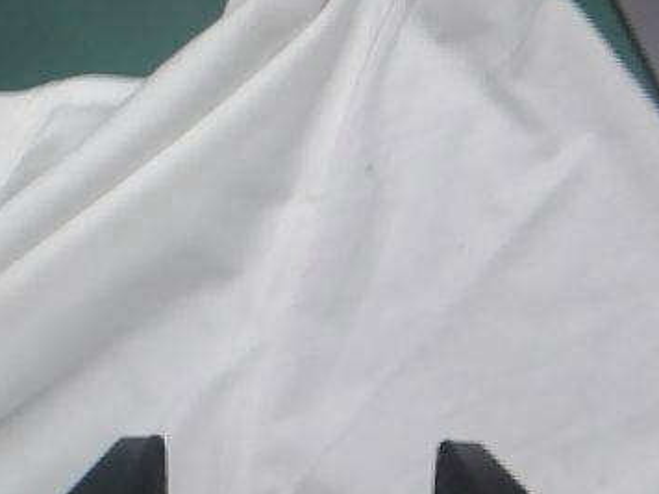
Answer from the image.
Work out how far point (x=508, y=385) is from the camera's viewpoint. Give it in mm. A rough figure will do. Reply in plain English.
It's about 285 mm away.
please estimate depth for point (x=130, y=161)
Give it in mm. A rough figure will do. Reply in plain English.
Somewhere near 297 mm.
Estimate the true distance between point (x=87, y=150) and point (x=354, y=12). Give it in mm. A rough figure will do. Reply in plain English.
About 97 mm, straight-line.
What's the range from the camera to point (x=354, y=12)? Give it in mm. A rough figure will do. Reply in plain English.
I'd estimate 295 mm.
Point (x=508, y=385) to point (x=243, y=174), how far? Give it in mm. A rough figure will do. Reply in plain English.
My estimate is 107 mm.
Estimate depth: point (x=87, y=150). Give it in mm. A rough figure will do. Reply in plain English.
Maybe 296 mm.
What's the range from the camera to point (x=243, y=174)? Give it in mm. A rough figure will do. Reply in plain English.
Estimated at 294 mm.
